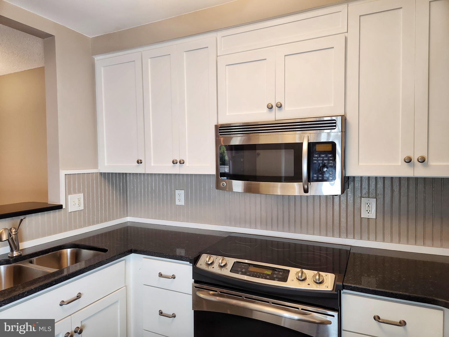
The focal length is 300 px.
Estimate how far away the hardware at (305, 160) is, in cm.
154.8
